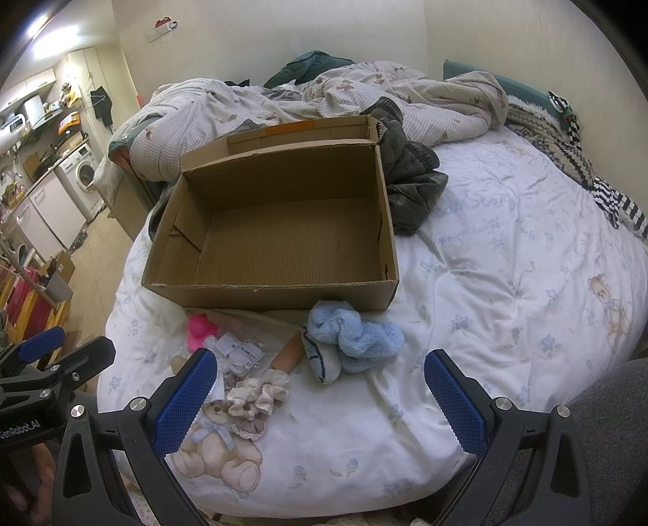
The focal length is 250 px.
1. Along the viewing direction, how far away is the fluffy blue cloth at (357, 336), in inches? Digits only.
8.1
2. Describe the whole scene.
An open, empty cardboard box sits on a bed with a white patterned sheet, with rumpled bedding and dark clothing behind it. In front of the box are a fluffy blue item, a bright pink object and some small pale fabric items. A kitchen area with a washing machine is visible at the left, and gripper jaws with blue pads reach in from the lower edges.
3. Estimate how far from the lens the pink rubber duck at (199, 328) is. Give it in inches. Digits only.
10.5
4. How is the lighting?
The room is evenly lit, with a bright ceiling light glaring at the top left.
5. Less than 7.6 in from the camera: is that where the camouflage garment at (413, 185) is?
No.
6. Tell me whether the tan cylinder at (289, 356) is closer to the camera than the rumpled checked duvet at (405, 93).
Yes.
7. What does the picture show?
It shows a wide-angle view of a cardboard box and small soft items on an unmade bed, with black and blue grippers in the foreground.
